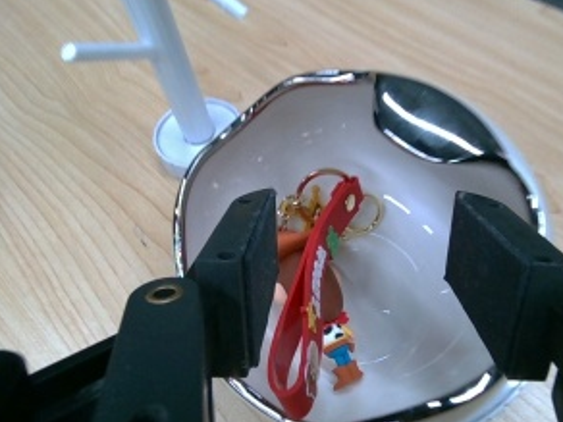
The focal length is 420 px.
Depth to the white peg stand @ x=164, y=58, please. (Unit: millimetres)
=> Somewhere near 218 mm.
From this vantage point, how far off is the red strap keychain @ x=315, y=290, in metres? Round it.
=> 0.15 m, roughly.
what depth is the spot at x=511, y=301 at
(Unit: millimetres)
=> I'd say 73 mm.
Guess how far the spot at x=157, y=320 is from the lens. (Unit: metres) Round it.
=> Close to 0.07 m.
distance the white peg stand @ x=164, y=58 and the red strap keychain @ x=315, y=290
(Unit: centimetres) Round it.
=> ~14 cm
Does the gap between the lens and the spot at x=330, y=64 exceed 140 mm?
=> Yes.
